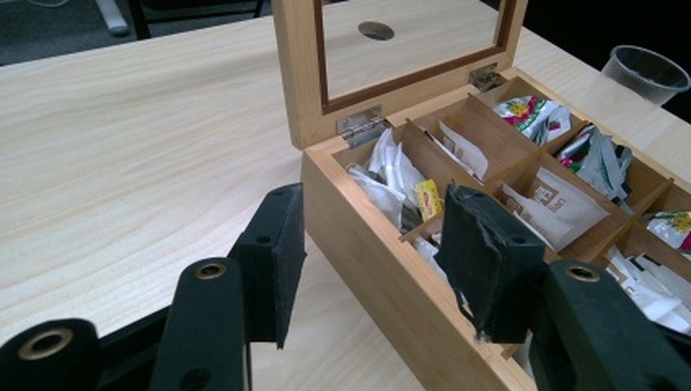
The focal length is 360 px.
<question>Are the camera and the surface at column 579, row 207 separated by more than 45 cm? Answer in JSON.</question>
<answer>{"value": false}</answer>
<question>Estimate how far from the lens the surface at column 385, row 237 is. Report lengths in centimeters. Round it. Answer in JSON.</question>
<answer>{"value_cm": 18}</answer>
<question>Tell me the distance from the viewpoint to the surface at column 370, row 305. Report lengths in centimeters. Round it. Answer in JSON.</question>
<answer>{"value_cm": 22}</answer>
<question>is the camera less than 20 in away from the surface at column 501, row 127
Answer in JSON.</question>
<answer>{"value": true}</answer>
